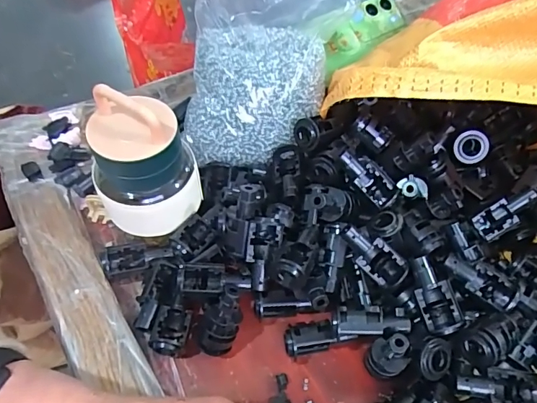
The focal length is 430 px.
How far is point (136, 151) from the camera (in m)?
0.29
